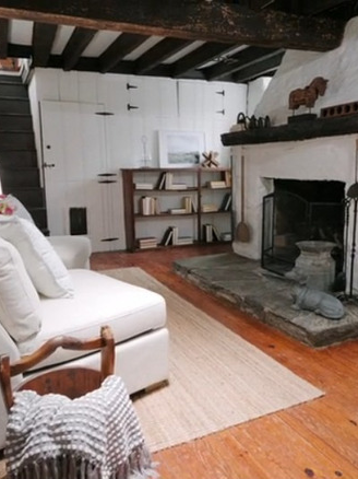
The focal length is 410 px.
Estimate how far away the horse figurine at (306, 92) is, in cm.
342.0
